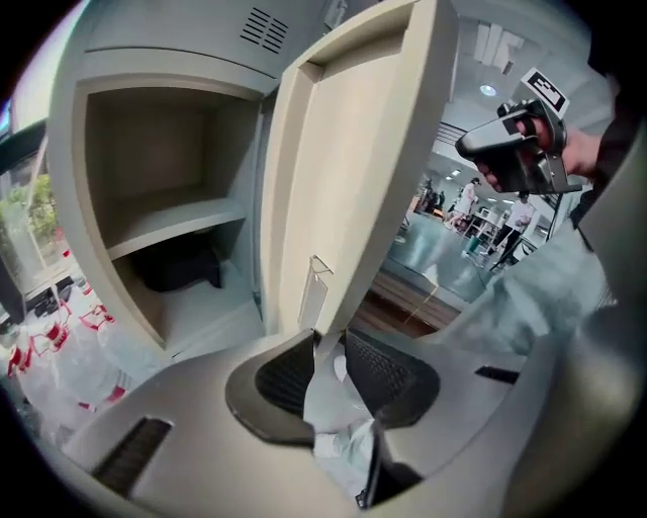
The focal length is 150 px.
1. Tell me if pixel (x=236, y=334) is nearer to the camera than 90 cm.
Yes
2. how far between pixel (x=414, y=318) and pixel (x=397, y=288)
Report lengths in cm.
24.1 cm
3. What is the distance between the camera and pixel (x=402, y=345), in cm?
6.9 cm
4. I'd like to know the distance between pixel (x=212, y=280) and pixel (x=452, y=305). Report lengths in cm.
144.3 cm
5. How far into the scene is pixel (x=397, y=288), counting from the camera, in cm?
104.4 cm
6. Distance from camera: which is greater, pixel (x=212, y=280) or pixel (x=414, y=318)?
Pixel (x=414, y=318)
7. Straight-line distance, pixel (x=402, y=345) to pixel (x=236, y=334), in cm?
46.0 cm
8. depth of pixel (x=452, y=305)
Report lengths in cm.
94.5 cm
